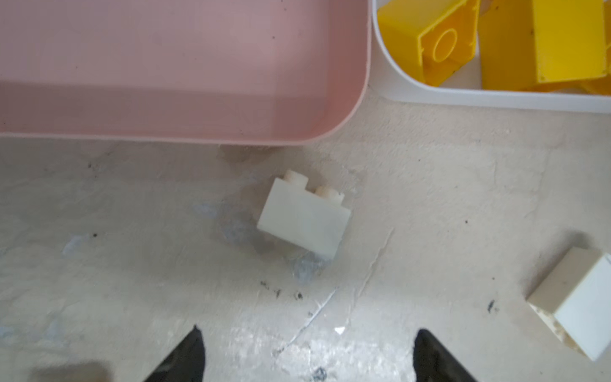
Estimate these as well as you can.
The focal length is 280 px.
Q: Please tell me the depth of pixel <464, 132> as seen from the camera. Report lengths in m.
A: 0.144 m
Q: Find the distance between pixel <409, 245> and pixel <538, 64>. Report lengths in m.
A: 0.090 m
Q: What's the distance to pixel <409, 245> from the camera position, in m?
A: 0.144 m
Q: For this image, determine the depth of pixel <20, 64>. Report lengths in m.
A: 0.123 m
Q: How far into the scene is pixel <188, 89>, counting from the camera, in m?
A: 0.129 m
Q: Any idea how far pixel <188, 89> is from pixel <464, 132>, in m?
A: 0.137 m
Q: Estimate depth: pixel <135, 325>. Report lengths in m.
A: 0.134 m
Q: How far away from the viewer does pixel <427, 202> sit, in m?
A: 0.144 m
